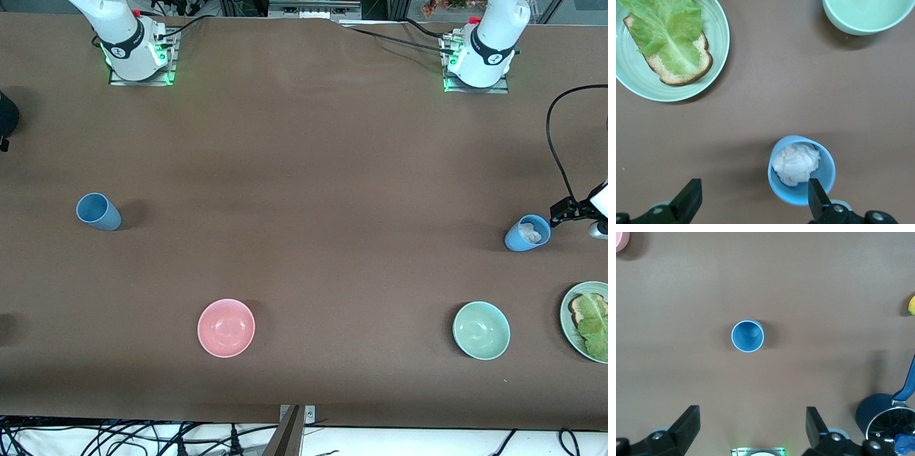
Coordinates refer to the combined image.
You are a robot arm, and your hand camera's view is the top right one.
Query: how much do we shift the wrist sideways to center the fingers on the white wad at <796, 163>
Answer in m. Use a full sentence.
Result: The lateral move that lines the hand up with the white wad at <796, 163> is 0.052 metres right.
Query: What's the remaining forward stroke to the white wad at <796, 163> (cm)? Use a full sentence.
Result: Measured along the approach axis, the fingertips are short of the white wad at <796, 163> by 9.0 centimetres.
